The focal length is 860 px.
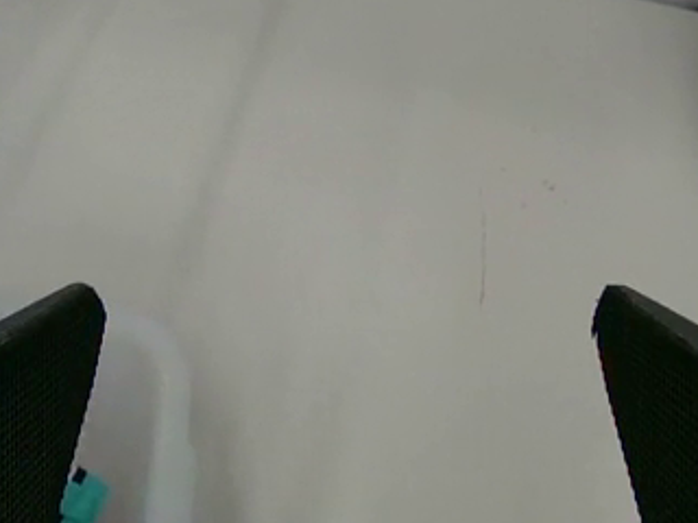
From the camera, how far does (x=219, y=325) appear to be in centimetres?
49.4

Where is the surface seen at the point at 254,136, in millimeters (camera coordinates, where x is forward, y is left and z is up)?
(575, 64, 85)

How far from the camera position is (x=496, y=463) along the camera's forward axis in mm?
468

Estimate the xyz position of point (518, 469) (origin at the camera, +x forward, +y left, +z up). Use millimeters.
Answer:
(467, -91, -111)

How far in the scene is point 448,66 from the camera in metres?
0.634

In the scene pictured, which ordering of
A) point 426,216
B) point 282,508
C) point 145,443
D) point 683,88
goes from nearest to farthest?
point 145,443 < point 282,508 < point 426,216 < point 683,88

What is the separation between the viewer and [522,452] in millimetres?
473

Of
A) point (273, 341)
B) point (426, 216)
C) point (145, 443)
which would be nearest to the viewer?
point (145, 443)

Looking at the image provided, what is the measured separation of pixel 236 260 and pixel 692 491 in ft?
1.393

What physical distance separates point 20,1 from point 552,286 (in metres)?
0.434

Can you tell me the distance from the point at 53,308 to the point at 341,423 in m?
0.349

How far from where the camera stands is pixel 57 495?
134 mm

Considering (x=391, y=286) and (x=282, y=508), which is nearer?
(x=282, y=508)

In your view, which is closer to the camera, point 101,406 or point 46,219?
point 101,406

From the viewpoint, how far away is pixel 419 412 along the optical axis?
479 millimetres

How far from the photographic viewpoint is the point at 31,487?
123 millimetres

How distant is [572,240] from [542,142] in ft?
0.279

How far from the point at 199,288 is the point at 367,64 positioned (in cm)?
22.6

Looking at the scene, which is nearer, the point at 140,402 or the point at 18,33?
the point at 140,402

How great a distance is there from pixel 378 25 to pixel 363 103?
8.7 centimetres

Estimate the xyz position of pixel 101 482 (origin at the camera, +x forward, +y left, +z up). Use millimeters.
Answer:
(357, 102, -90)

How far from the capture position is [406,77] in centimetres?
62.3

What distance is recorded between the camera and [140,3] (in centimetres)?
63.3
